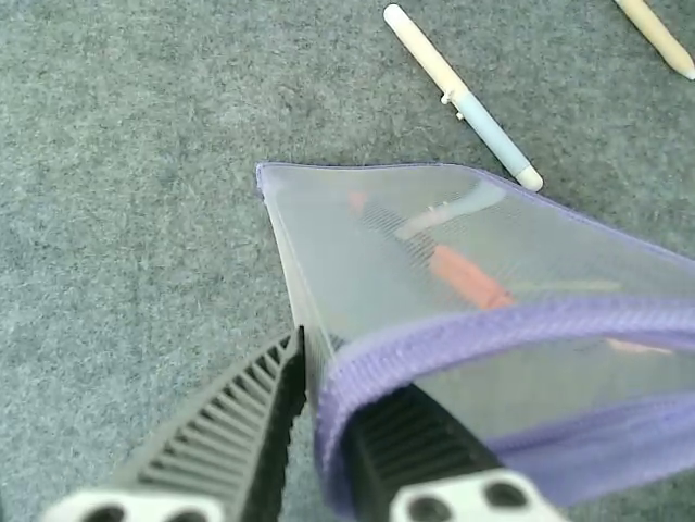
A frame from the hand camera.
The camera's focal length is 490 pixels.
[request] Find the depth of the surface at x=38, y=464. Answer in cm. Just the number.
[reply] 23.4
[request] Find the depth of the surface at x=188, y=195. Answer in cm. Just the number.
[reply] 24.7
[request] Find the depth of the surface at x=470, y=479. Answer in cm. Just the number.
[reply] 8.1
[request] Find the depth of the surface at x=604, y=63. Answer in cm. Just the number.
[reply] 26.3
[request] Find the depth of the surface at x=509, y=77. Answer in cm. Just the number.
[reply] 25.9
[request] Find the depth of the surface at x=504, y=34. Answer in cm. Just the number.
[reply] 25.8
